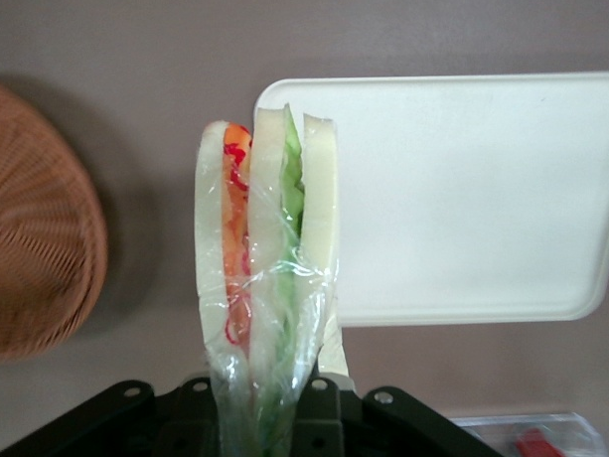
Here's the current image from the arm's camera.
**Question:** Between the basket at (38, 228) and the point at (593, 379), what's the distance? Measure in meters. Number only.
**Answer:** 0.665

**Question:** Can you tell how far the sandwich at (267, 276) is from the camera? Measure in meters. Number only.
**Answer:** 0.121

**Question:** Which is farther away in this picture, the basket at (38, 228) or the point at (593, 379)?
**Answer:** point at (593, 379)

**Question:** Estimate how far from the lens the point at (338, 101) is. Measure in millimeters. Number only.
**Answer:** 372

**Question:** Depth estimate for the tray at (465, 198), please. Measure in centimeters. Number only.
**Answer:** 40.0

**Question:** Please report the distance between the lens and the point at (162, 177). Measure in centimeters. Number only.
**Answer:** 39.9

